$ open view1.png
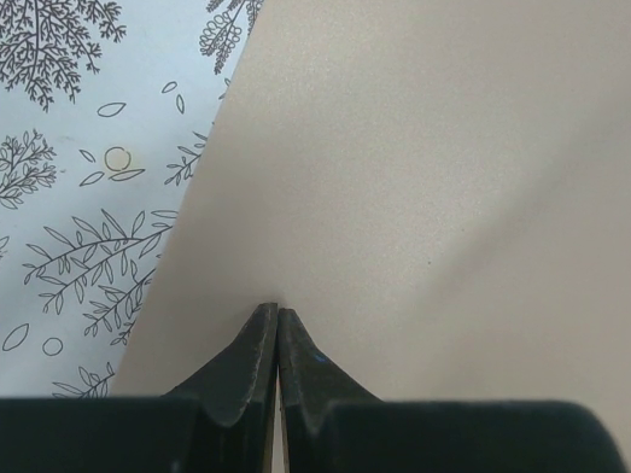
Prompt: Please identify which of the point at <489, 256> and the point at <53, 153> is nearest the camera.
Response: The point at <53, 153>.

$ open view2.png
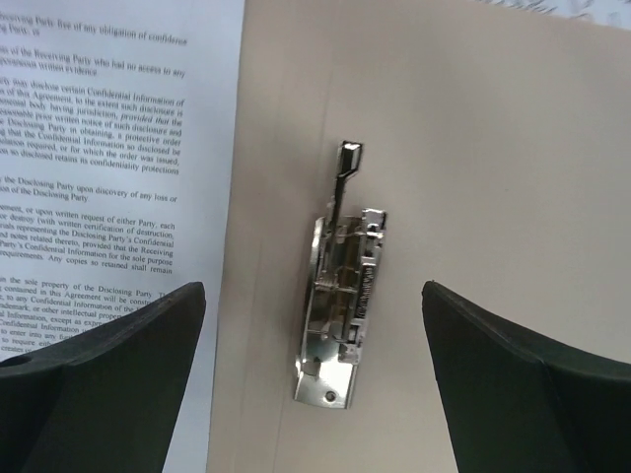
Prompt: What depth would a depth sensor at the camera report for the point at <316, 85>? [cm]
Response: Roughly 17.3 centimetres.

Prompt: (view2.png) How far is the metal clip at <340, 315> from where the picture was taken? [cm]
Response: Roughly 17.7 centimetres.

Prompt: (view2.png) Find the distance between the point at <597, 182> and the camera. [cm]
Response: Roughly 18.7 centimetres.

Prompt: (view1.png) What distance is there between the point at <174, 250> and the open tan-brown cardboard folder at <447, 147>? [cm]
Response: Roughly 8.9 centimetres.

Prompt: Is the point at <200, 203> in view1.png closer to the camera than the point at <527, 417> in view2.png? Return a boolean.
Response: False

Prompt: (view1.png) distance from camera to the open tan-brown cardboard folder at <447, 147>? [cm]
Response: Roughly 14.9 centimetres.

